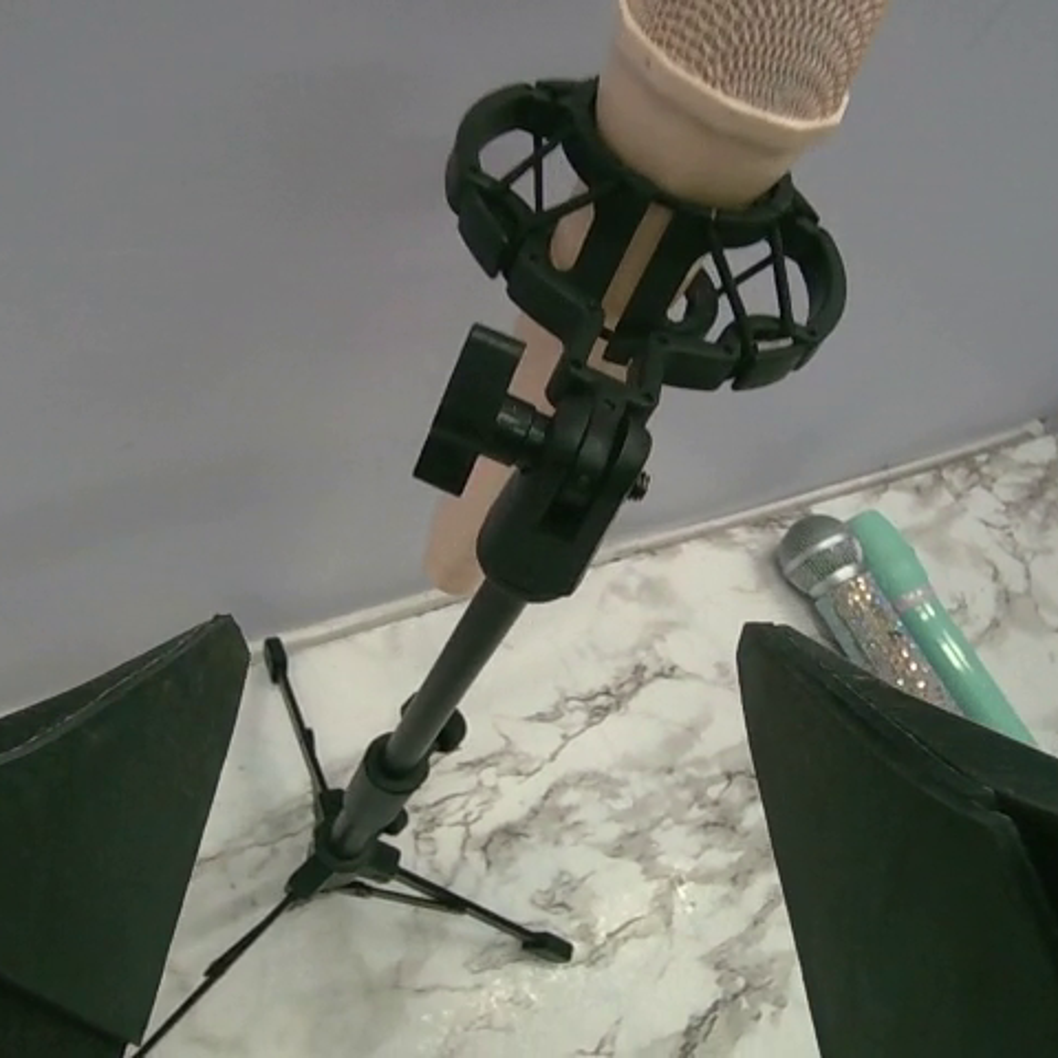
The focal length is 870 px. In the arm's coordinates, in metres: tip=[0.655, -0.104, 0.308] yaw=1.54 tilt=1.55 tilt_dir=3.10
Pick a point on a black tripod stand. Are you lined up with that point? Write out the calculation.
Black tripod stand: pixel (578, 457)
Where the gripper would land if it went straight down: (304, 979)
Error right in the picture ≈ 0.002 m
Error up in the picture ≈ 0.017 m
Picture right, in the arm's axes = (cos(yaw), sin(yaw)) = (cos(1.54), sin(1.54)) = (0.031, 1.000)
Picture up, in the arm's axes = (-sin(yaw), cos(yaw)) = (-1.000, 0.031)
Move = error right × picture right + error up × picture up = 0.002 × (0.031, 1.000) + 0.017 × (-1.000, 0.031) = (-0.017, 0.003) m
Goal = tip + move = (0.655, -0.104) + (-0.017, 0.003) = (0.638, -0.101) m
Distance to move = √((-0.017)² + 0.003²) = 0.017 m
Lined up (within 0.02 m)? 0.017 < 0.02, so yes
